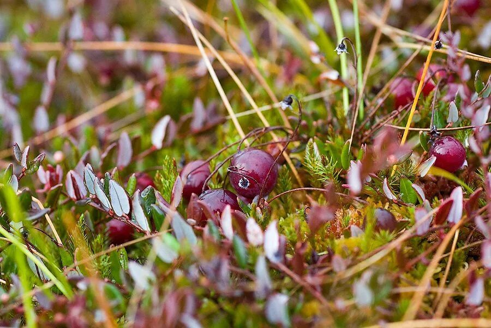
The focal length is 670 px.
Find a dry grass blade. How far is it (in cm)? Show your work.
Position in the image: (245, 95)
Opposite edges: (172, 7), (303, 186)
Span in the image = √((303 − 172)² + (186 − 7)²) = 222 px
Physical span ≈ 5.9 cm
Distance from the camera = focal length × physical span / span in the image = 670 × 5.9 / 222 = 17.8 cm
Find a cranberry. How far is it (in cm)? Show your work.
Position in the image: (252, 172)
Opposite edges: (238, 193), (265, 152)
Span in the image = √((265 − 238)² + (193 − 152)²) = 49 px
Physical span ≈ 1.1 cm
Distance from the camera = focal length × physical span / span in the image = 670 × 1.1 / 49 = 15.0 cm
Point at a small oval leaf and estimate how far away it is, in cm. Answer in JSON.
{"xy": [118, 198], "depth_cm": 14.7}
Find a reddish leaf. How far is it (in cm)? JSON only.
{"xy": [124, 151], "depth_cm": 17.4}
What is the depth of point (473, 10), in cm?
20.4
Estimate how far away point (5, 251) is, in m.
0.155
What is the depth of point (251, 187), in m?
0.150
